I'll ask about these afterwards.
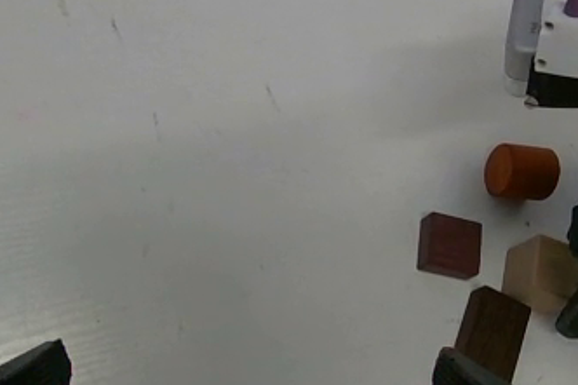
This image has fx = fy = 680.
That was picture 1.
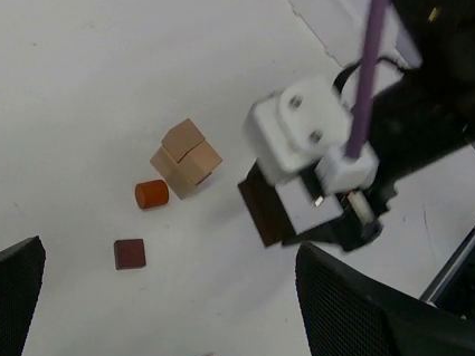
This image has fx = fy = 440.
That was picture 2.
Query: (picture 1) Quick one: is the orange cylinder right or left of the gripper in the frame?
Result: right
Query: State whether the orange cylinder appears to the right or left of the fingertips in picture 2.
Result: left
